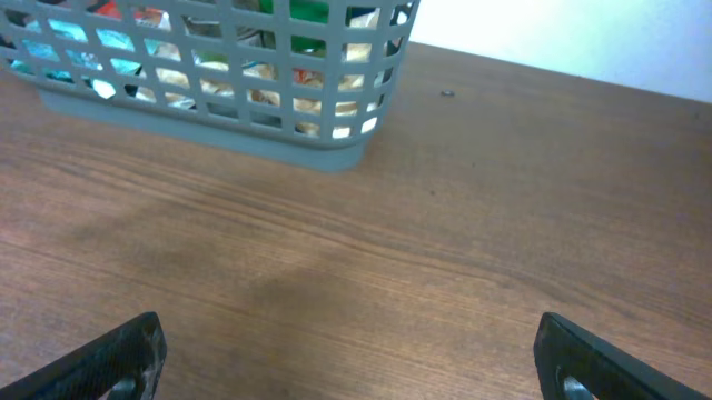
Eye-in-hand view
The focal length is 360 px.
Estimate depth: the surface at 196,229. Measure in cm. Close to 27.3 cm.
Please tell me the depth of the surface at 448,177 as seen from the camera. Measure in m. Around 0.348 m.
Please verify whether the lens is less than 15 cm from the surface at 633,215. No
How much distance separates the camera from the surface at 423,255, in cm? 28.0 cm from the camera.
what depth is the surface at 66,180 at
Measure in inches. It's roughly 11.5 in from the lens.
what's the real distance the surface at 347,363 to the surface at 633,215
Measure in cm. Around 30.9 cm, point to point.
